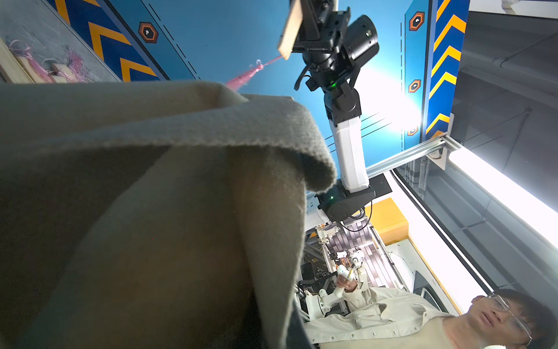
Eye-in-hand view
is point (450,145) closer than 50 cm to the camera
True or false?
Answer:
false
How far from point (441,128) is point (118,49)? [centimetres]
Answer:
115.1 cm
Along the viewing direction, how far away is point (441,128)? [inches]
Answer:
31.4 in
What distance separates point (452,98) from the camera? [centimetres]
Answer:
71.5 cm
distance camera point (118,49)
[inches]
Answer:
20.7 in
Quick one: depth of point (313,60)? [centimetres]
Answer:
33.3 cm
